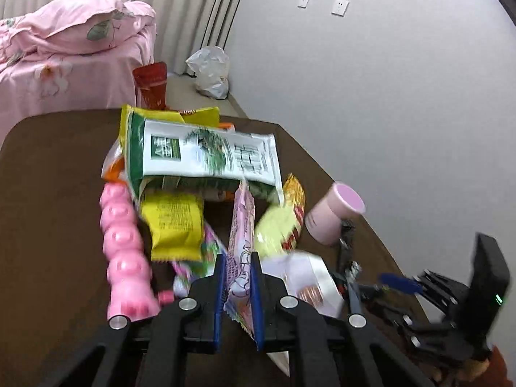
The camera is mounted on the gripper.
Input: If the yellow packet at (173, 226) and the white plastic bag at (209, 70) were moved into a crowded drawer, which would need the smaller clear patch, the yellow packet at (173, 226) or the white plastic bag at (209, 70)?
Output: The yellow packet.
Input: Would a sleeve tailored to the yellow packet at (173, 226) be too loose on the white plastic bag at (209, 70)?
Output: No.
